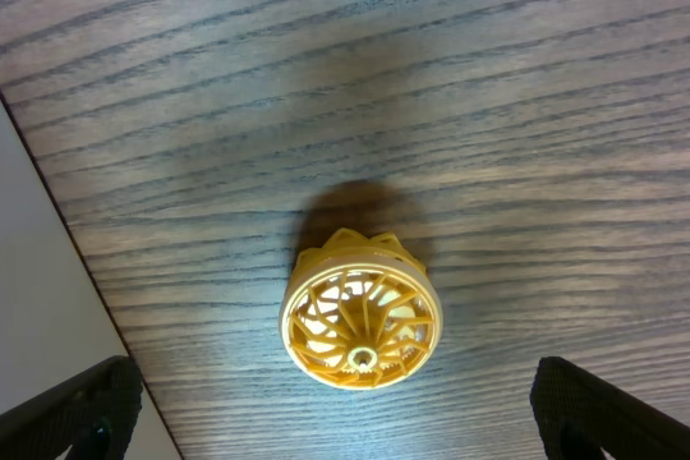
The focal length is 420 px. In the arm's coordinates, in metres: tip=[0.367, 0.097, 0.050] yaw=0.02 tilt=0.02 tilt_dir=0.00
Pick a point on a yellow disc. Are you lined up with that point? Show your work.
Yellow disc: pixel (360, 314)
Spot straight below the gripper: (327, 299)
Offset right in the image ≈ 0.011 m
Offset up in the image ≈ -0.004 m
Image right, in the arm's axes = (cos(yaw), sin(yaw)) = (cos(0.02), sin(0.02)) = (1.000, 0.020)
Image up, in the arm's axes = (-sin(yaw), cos(yaw)) = (-0.020, 1.000)
Move = offset right × image right + offset up × image up = 0.011 × (1.000, 0.020) + (-0.004) × (-0.020, 1.000) = (0.011, -0.004) m
New position = tip + move = (0.367, 0.097) + (0.011, -0.004) = (0.378, 0.093) m
Distance to move = √(0.011² + (-0.004)²) = 0.012 m
Lined up (within 0.02 m)? 0.012 < 0.02, so yes
